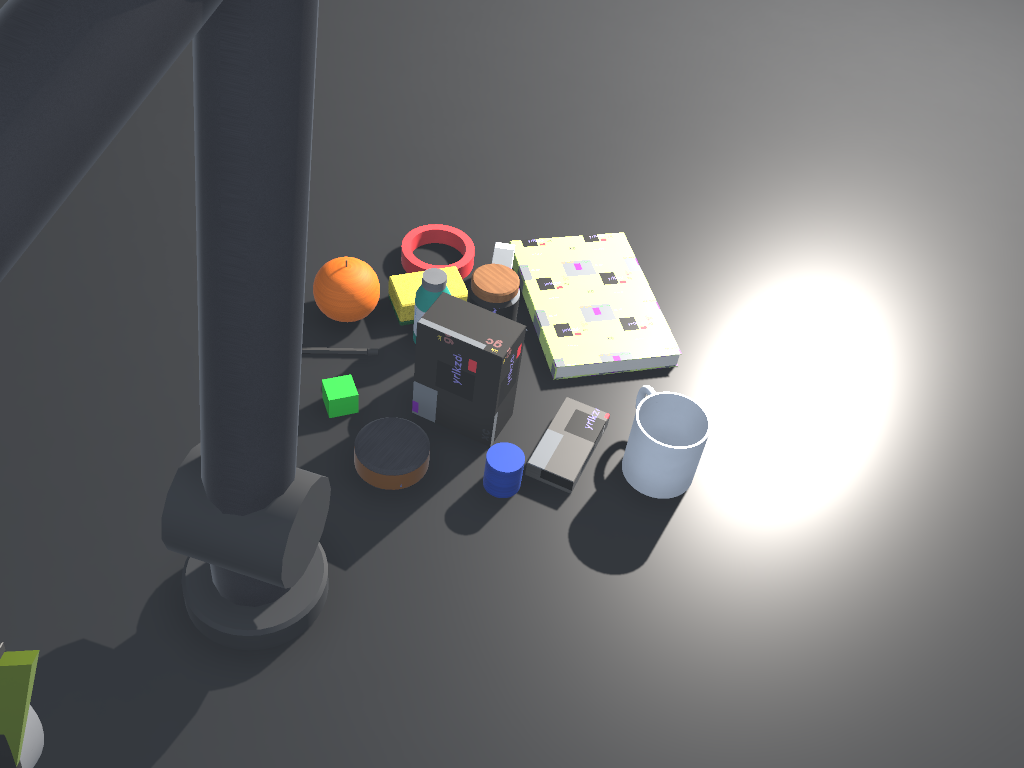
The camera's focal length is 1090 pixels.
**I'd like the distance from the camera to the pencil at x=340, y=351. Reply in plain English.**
4.4 feet or so.

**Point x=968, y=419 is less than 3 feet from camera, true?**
No.

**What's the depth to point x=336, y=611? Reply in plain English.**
Close to 3.7 feet.

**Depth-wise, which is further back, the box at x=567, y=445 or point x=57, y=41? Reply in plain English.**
The box at x=567, y=445, by depth.

